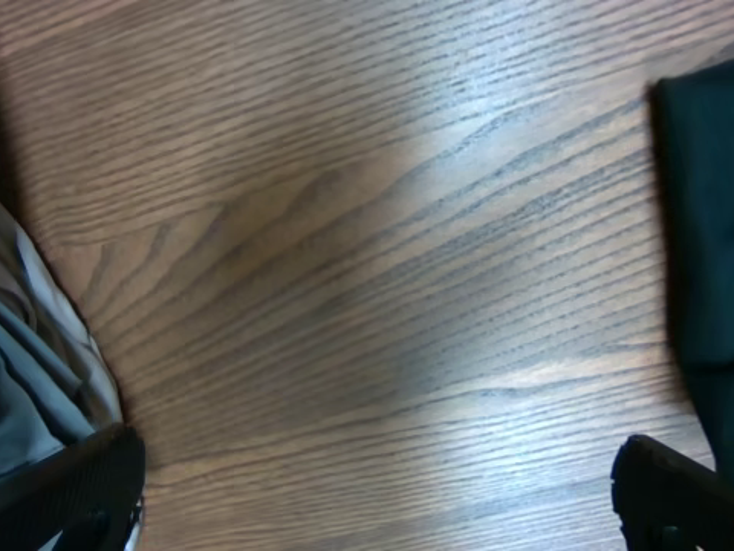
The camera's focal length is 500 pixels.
**Question:** Tell me the distance between the spot at pixel (360,482) and the spot at pixel (271,365).
(A) 0.082 m
(B) 0.254 m
(C) 0.144 m
(D) 0.447 m
**Answer:** (A) 0.082 m

**Question:** What is the depth value of the spot at pixel (604,467)?
(A) 0.471 m
(B) 0.138 m
(C) 0.870 m
(D) 0.255 m
**Answer:** (D) 0.255 m

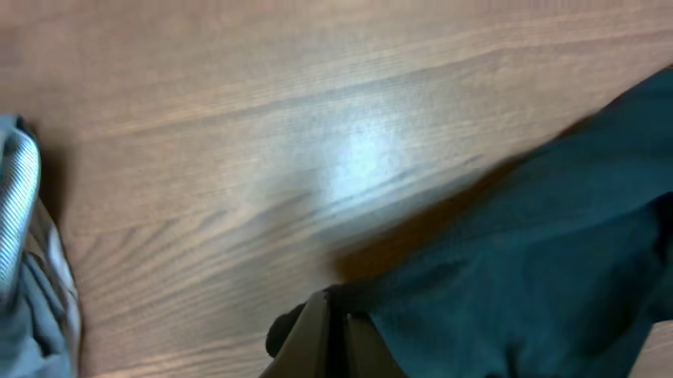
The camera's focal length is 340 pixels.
**Question:** Tell me the distance between the spot at pixel (143,177) and the spot at pixel (215,261).
(A) 0.104 m
(B) 0.226 m
**Answer:** (A) 0.104 m

**Question:** What is the depth value of the spot at pixel (238,359)?
(A) 0.316 m
(B) 0.185 m
(C) 0.541 m
**Answer:** (A) 0.316 m

